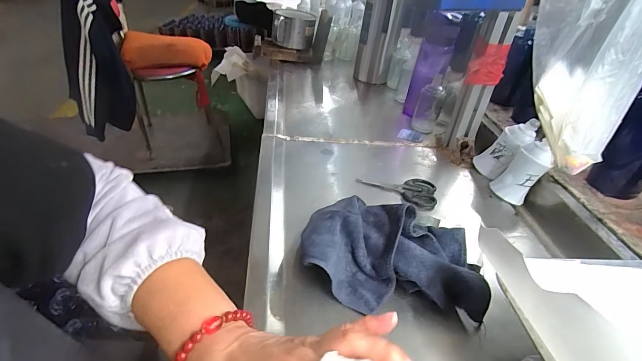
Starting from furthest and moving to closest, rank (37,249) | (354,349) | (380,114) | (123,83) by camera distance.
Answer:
(123,83) > (380,114) > (37,249) > (354,349)

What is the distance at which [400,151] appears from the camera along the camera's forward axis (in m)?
0.684

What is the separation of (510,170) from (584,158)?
0.686ft

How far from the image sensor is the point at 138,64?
57.45 inches

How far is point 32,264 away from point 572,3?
52.7 centimetres

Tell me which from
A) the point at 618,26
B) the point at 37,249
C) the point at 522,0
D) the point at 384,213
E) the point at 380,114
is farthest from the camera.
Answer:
the point at 380,114

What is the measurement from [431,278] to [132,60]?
156.2 centimetres

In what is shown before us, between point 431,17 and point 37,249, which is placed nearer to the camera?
point 37,249

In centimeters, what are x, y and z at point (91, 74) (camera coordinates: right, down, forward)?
(-82.8, -38.2, 120.7)

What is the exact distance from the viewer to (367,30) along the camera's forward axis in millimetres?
922

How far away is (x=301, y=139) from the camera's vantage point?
0.669m

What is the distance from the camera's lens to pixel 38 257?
0.774 ft

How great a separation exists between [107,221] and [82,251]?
29 millimetres

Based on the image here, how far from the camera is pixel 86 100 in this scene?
124.8 centimetres

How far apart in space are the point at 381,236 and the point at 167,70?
4.603ft

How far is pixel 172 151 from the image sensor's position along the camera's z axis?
1.641 metres

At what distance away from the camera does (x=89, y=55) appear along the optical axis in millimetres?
1193

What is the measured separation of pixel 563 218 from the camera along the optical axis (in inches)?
22.67

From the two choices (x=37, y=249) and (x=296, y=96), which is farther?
(x=296, y=96)

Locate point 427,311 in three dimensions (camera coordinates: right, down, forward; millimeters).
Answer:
(121, 149, 380)

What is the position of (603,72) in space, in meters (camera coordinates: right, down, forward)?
(0.269, -0.102, 0.318)

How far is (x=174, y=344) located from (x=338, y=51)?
1.058 m

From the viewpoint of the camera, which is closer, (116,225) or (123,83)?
(116,225)
